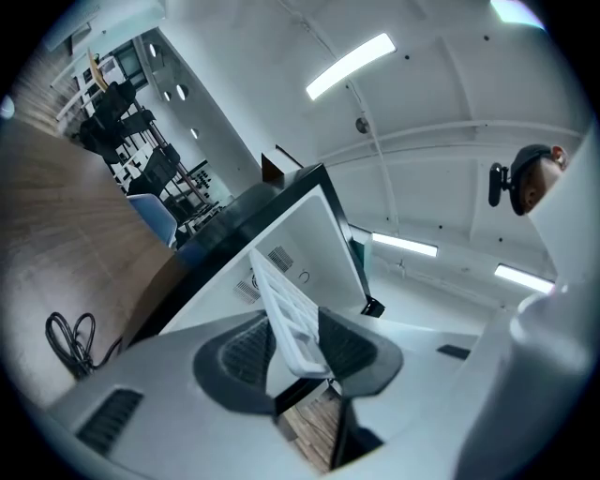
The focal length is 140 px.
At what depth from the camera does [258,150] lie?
2.288 m

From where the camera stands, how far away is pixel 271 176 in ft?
1.014

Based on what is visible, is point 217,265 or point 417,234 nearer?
point 217,265

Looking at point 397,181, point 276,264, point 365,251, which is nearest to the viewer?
point 365,251

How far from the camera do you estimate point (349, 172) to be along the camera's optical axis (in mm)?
2570

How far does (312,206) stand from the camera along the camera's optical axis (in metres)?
0.219

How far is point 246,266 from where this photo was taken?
14.46 inches

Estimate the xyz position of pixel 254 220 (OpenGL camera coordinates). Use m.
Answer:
(-0.049, 0.019, -0.148)

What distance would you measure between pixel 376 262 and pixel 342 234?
3.697 metres

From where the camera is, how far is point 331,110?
1930mm

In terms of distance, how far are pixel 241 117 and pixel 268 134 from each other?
595 mm

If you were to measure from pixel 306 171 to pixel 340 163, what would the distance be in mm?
2877

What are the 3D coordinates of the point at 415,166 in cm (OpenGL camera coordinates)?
(170.9, 106.2, -161.4)

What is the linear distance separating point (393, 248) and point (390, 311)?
1.338 m

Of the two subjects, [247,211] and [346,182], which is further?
[346,182]

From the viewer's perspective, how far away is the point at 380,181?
2.206 metres

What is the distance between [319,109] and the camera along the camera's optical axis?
2.056 metres
